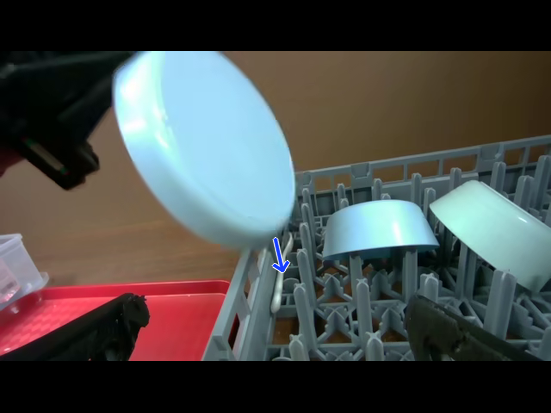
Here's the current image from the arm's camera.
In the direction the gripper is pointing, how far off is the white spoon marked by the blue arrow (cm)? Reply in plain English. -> 21.6 centimeters from the fingertips.
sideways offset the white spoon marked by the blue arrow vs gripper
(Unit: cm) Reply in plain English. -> Roughly 1.1 centimeters to the right.
